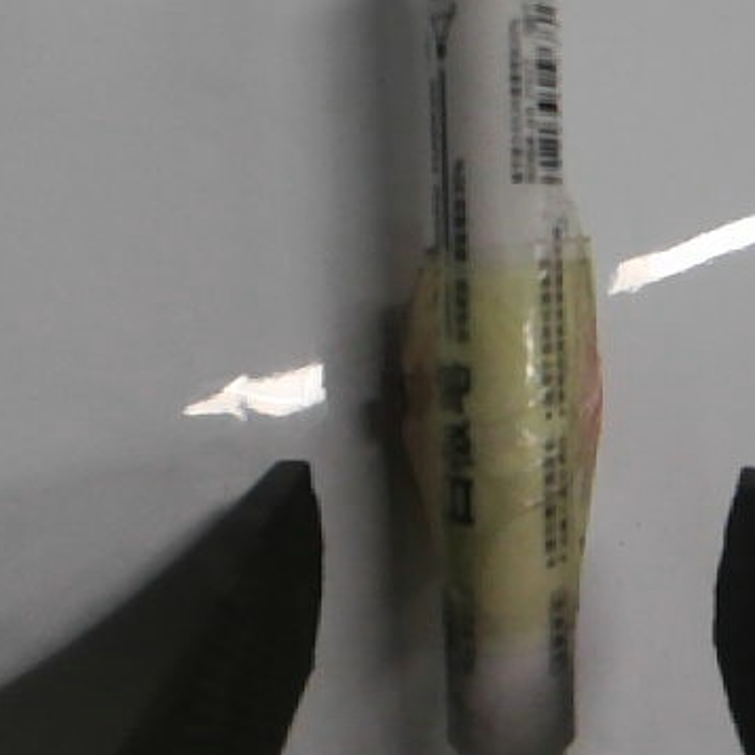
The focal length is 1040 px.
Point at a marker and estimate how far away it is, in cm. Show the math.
Position in the image: (502, 364)
Edge pixels: (413, 315), (593, 309)
Apparent size = sqrt((593 - 413)^2 + (315 - 309)^2) = 180 px
Physical size: about 2.2 cm
Depth = focal length * physical size / apparent size = 1040 * 2.2 / 180 = 12.7 cm
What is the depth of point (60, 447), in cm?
11.6
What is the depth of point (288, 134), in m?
0.128
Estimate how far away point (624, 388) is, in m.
0.151
